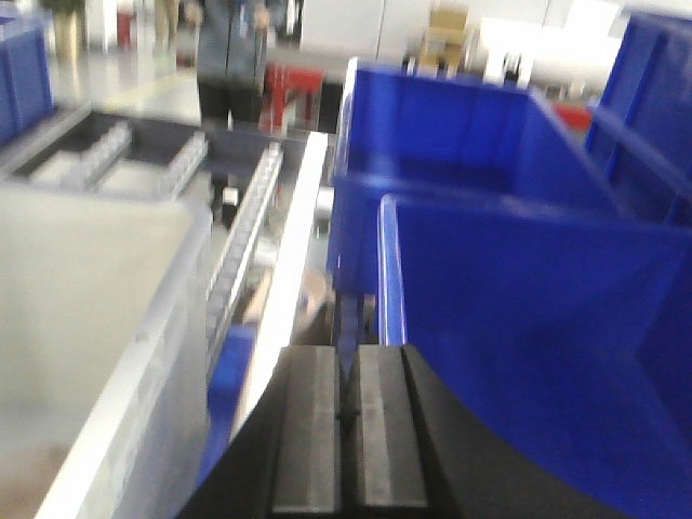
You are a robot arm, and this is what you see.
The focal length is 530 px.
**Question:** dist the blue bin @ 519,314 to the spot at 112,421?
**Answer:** 48.5 cm

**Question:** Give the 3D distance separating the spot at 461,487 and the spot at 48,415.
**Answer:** 52.7 cm

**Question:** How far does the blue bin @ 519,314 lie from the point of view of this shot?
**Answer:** 61.9 cm

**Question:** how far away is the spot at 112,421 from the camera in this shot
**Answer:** 24.6 cm

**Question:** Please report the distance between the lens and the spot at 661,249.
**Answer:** 57.5 cm

